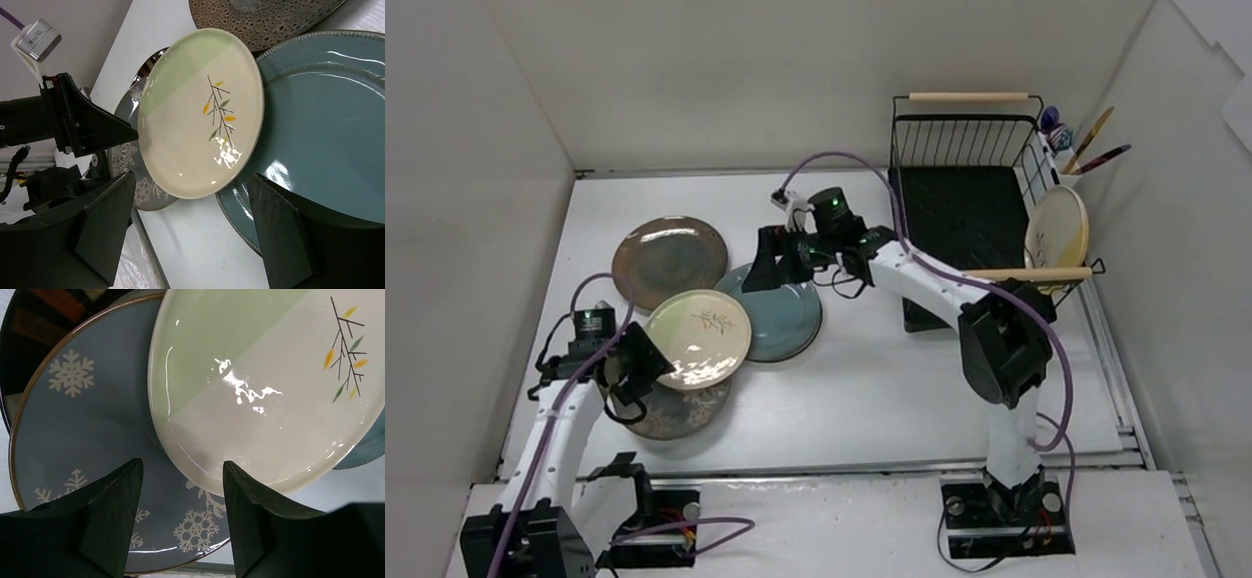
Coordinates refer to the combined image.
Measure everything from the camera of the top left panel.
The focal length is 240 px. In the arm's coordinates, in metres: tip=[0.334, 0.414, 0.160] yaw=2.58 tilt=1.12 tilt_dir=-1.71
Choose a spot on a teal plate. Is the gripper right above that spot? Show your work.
Teal plate: at (325, 133)
Spot straight below the gripper: (275, 172)
Offset right in the picture ≈ 0.050 m
Offset up in the picture ≈ 0.036 m
Picture right, in the arm's axes = (cos(yaw), sin(yaw)) = (cos(2.58), sin(2.58)) = (-0.846, 0.533)
Picture up, in the arm's axes = (-sin(yaw), cos(yaw)) = (-0.533, -0.846)
Move = offset right * picture right + offset up * picture up = 0.050 * (-0.846, 0.533) + 0.036 * (-0.533, -0.846) = (-0.061, -0.004) m
New position = tip + move = (0.334, 0.414) + (-0.061, -0.004) = (0.273, 0.410) m
Distance to move = sqrt((-0.061)^2 + (-0.004)^2) = 0.061 m
Lined up (within 0.02 m)? 0.061 >= 0.02, so no
